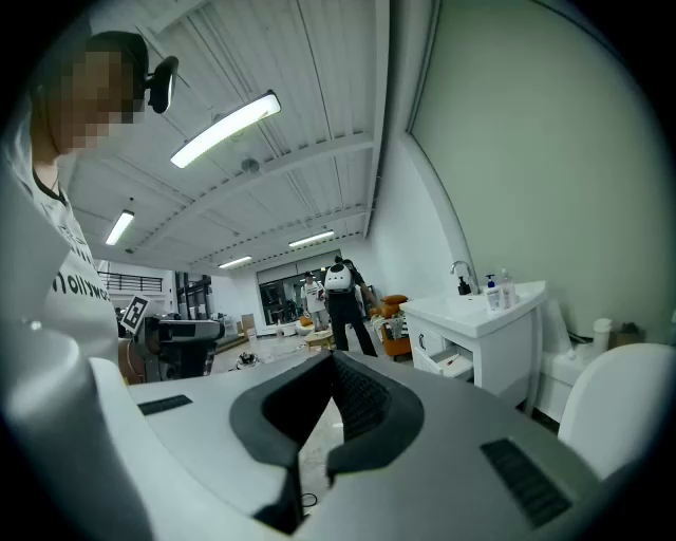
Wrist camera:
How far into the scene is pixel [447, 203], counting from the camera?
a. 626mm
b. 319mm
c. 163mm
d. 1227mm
d
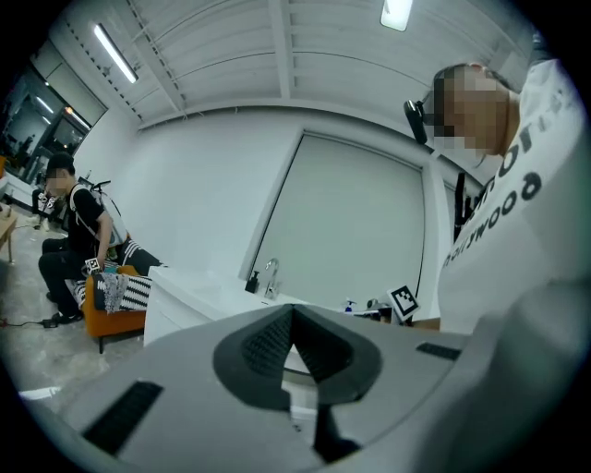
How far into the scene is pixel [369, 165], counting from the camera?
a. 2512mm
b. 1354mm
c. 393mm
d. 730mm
b
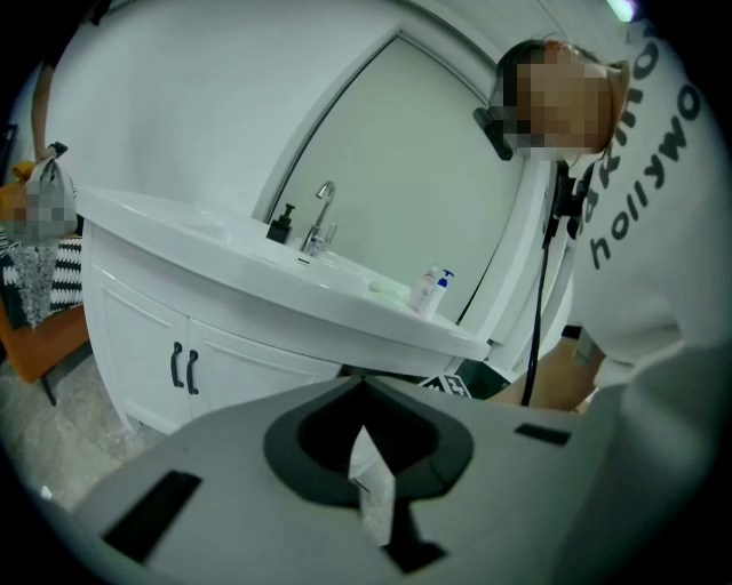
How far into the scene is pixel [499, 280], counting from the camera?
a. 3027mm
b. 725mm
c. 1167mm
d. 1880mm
c
